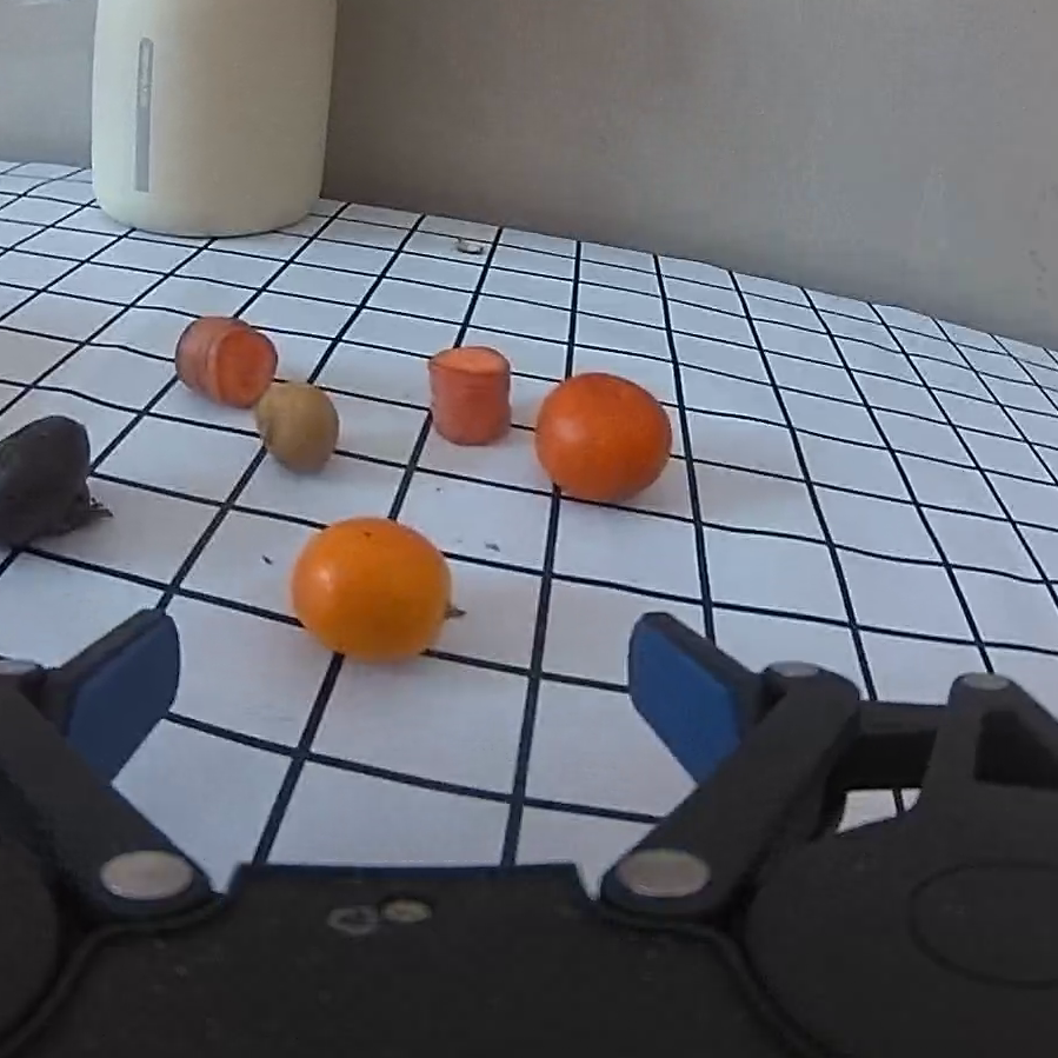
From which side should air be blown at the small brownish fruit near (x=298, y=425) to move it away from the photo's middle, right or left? right
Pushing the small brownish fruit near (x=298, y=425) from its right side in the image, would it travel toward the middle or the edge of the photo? the edge
